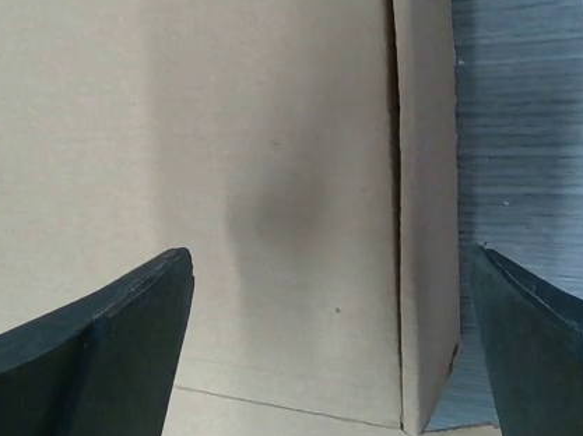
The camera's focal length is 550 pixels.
For the fingertips to be even with the box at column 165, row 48, the arm must advance 5.7 cm.
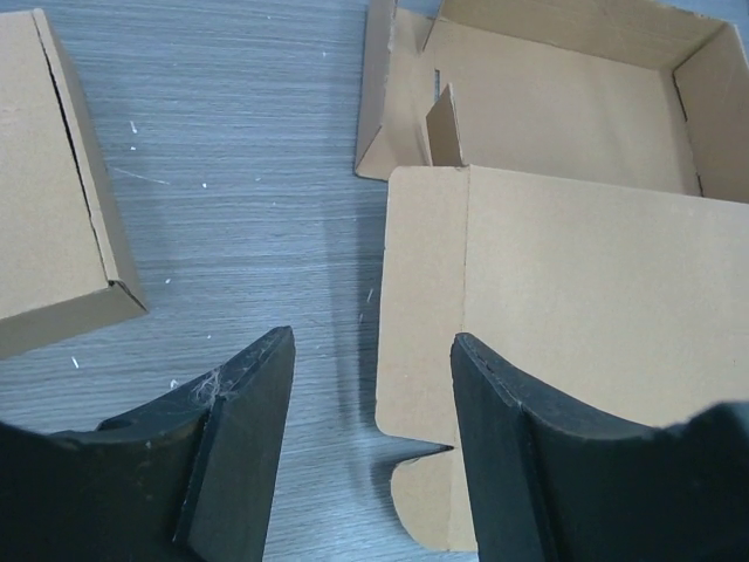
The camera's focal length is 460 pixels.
For the fingertips to be even with the paper box at column 617, row 93, the arm must advance 33.3 cm.
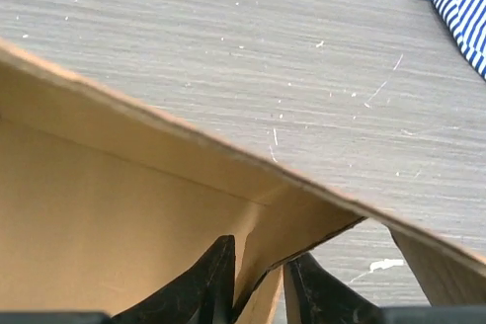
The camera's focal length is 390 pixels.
For the fingertips to be even with the paper box at column 90, row 197, the arm must advance 11.2 cm.
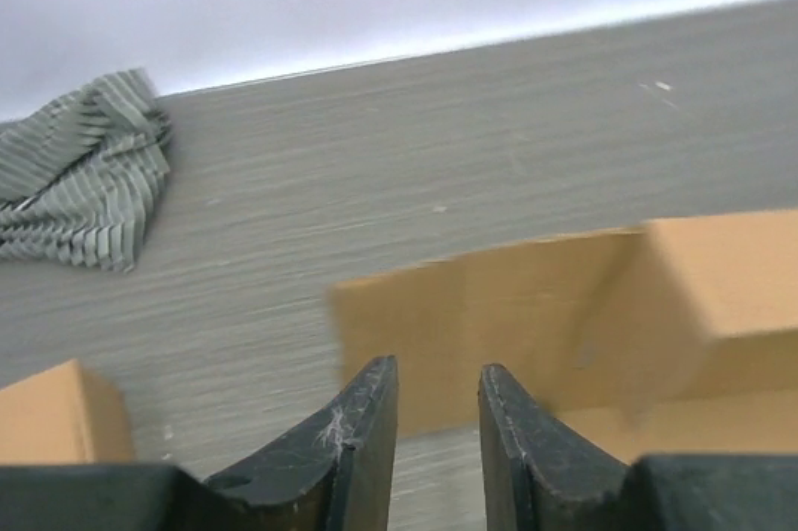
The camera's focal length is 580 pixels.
For the fingertips to be even with the box at column 61, row 417, the arm must advance 8.4 cm.
